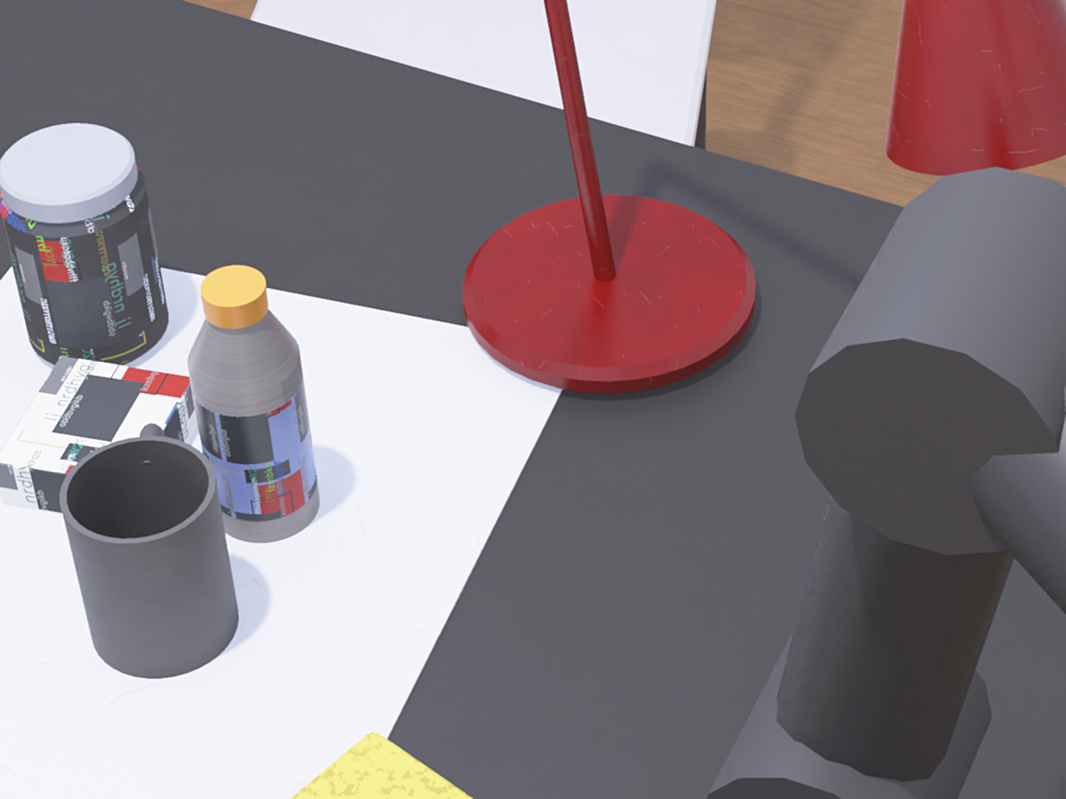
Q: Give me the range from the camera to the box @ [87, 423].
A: roughly 1205 millimetres
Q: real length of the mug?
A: roughly 112 millimetres
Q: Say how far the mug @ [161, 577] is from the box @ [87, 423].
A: roughly 160 millimetres
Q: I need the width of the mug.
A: roughly 68 millimetres
